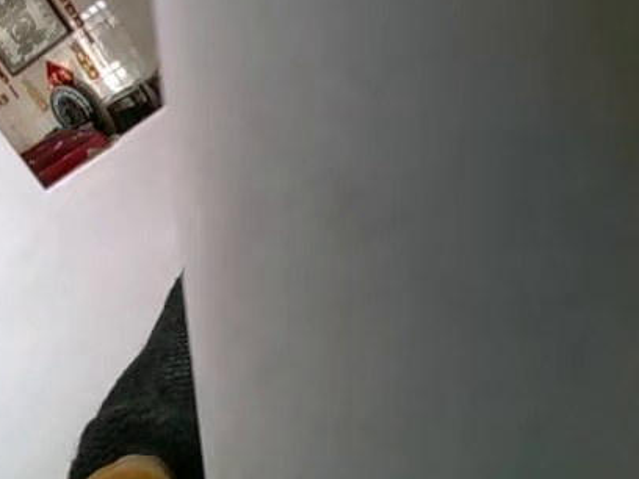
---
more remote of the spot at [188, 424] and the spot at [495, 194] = spot at [188, 424]
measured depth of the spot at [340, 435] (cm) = 5.6
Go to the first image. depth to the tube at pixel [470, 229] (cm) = 4.8
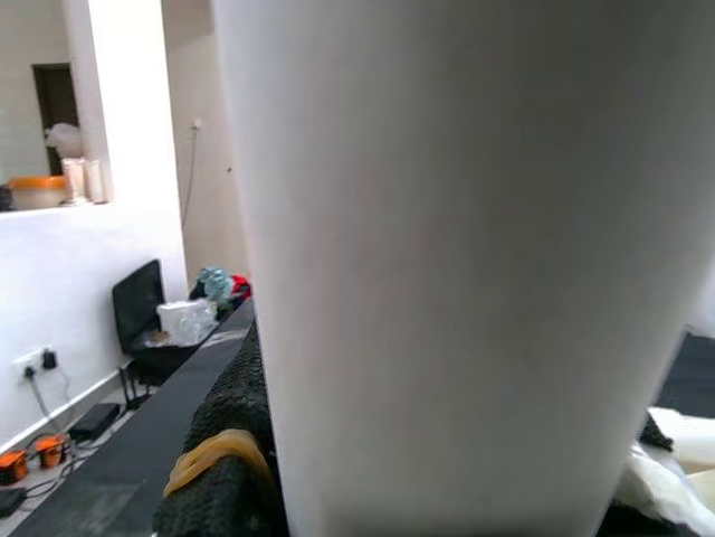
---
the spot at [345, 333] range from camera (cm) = 5.6
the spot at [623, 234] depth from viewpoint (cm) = 5.2
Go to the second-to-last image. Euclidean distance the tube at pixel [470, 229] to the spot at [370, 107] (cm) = 1.2
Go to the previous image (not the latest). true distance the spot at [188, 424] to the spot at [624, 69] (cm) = 5.3
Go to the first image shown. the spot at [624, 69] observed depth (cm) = 4.4
